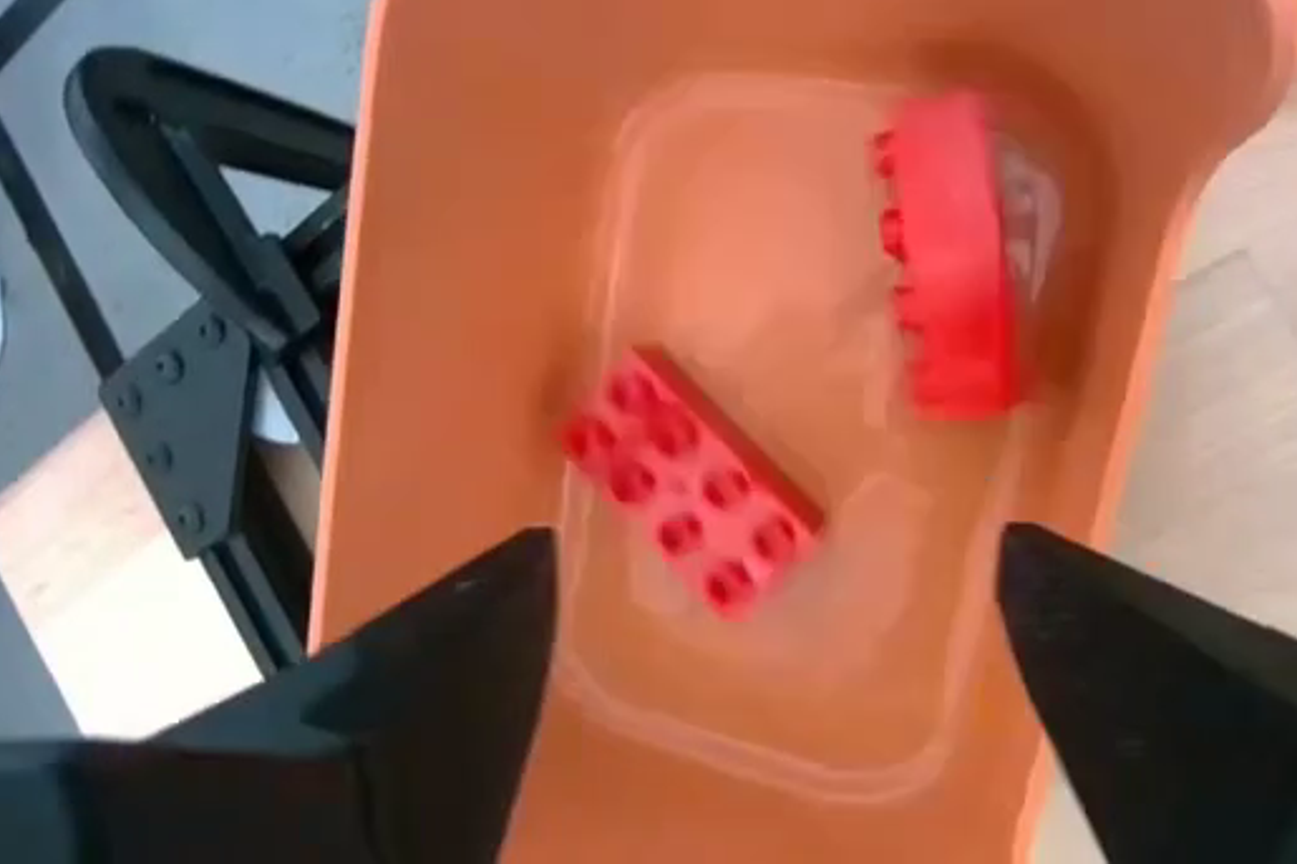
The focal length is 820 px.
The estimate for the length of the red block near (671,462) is 62 mm.
